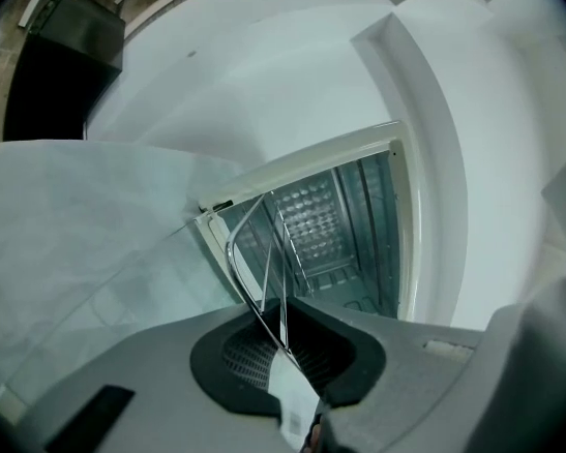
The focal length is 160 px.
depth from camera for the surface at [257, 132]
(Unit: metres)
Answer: 0.512 metres
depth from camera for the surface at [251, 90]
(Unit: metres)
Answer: 0.468 metres
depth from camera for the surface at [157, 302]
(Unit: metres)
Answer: 0.108 metres
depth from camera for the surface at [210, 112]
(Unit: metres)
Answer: 0.493 metres
